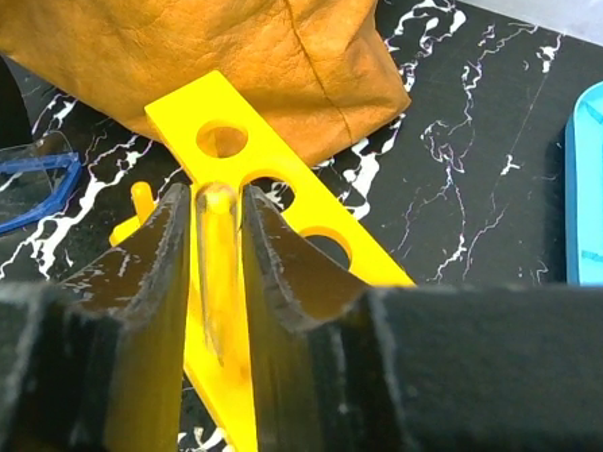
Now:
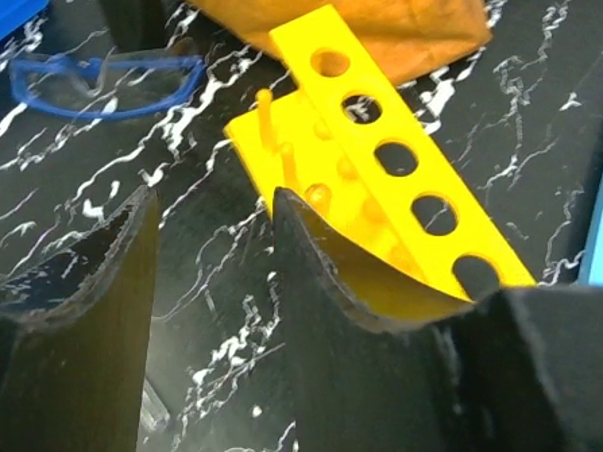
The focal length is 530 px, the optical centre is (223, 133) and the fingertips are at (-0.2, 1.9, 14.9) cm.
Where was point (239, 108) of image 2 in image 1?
[127, 211]
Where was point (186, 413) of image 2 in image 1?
out of view
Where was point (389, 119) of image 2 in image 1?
[305, 204]
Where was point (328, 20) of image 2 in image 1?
[215, 88]
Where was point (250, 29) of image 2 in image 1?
[132, 113]
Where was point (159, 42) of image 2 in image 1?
[17, 138]
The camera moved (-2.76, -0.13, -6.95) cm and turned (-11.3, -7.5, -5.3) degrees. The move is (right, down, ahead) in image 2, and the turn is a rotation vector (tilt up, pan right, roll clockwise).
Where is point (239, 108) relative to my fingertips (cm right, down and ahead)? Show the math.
Match in image 1: (127, 211)
Lens distortion: small
With the camera's turn undone = (127, 211) rotated by (11.3, 7.5, 5.3) degrees = (196, 100)
Disparity in x = 196 − 239 = -43 px
Pixels from centre = 196 − 223 = -27 px
Depth = (focal length × move right − pixels from centre × move ahead) ÷ disparity = (530 × (-2.76) − (-27) × (-6.95)) ÷ (-43) = (-1462.8 − 187.65) ÷ (-43) = -1650.45 ÷ (-43) = 38.4 cm
Right of the camera = (x − centre x) × depth ÷ focal length = (239 − 223) × 38.4 ÷ 530 = 1.2 cm
Down from the camera = (y − centre y) × depth ÷ focal length = (108 − 133) × 38.4 ÷ 530 = -1.8 cm
From the fingertips = (right, down, depth) − fingertips = (1.2, -1.8, 38.4) − (-0.2, 1.9, 14.9) = (1.4, -3.7, 23.5) cm
Between the fingers? no
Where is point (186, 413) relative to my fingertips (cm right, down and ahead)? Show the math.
Match in image 1: out of view, so can't triangulate
Estimated depth ≈ 29.5 cm
Right of the camera = (x − centre x) × depth ÷ focal length = (186 − 223) × 29.5 ÷ 530 = -2.1 cm
Down from the camera = (y − centre y) × depth ÷ focal length = (413 − 133) × 29.5 ÷ 530 = 15.6 cm
From the fingertips = (right, down, depth) − fingertips = (-2.1, 15.6, 29.5) − (-0.2, 1.9, 14.9) = (-1.9, 13.7, 14.6) cm
Between the fingers? no
